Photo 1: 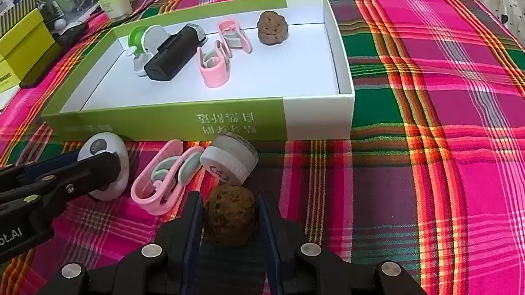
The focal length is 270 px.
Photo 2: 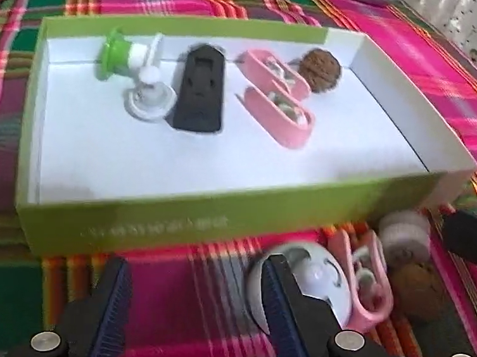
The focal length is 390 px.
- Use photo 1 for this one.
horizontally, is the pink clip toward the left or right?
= left
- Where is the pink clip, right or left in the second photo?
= right
